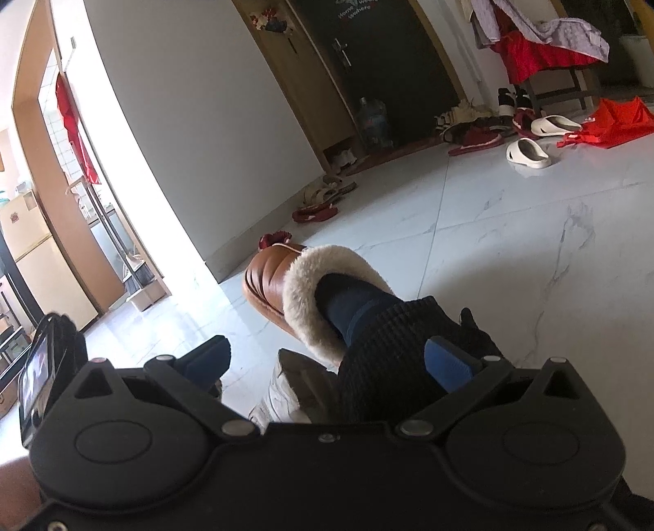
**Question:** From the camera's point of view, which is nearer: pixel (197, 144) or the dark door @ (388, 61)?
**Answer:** pixel (197, 144)

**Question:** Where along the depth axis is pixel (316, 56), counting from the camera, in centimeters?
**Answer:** 209.6 cm

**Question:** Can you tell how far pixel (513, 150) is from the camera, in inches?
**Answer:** 29.5 in

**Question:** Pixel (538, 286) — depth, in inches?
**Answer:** 13.3 in

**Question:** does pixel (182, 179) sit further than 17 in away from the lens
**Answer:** yep

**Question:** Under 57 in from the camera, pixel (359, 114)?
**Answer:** nope

